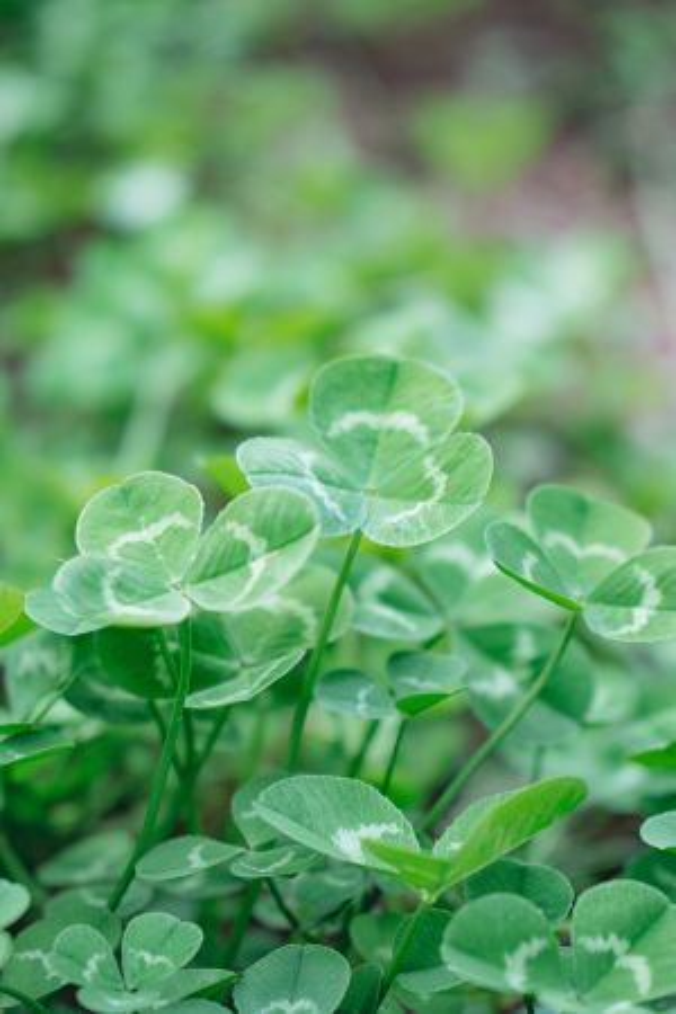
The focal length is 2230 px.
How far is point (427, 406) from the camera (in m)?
0.284
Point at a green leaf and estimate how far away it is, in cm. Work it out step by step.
Pixel: (381, 454)
Endpoints: (246, 442), (490, 467)
Size in pixels = sqrt((490 - 246)**2 + (467 - 442)**2) = 245 px
True size ~ 3.1 cm
Depth = focal length * true size / size in pixels = 2230 * 3.1 / 245 = 28.2 cm
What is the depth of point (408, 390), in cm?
28.6
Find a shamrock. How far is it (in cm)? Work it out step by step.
Pixel: (395, 837)
Endpoints: (258, 812), (577, 805)
Size in pixels = sqrt((577 - 258)**2 + (812 - 805)**2) = 319 px
True size ~ 3.6 cm
Depth = focal length * true size / size in pixels = 2230 * 3.6 / 319 = 25.2 cm
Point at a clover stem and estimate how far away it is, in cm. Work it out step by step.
Pixel: (158, 769)
Endpoints: (113, 911), (188, 620)
Size in pixels = sqrt((188 - 113)**2 + (911 - 620)**2) = 301 px
True size ~ 3.6 cm
Depth = focal length * true size / size in pixels = 2230 * 3.6 / 301 = 26.7 cm
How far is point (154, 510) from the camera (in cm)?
26.8
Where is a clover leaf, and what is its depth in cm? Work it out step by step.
Pixel: (174, 555)
Endpoints: (28, 596), (316, 523)
Size in pixels = sqrt((316 - 28)**2 + (596 - 523)**2) = 297 px
True size ~ 3.5 cm
Depth = focal length * true size / size in pixels = 2230 * 3.5 / 297 = 26.3 cm
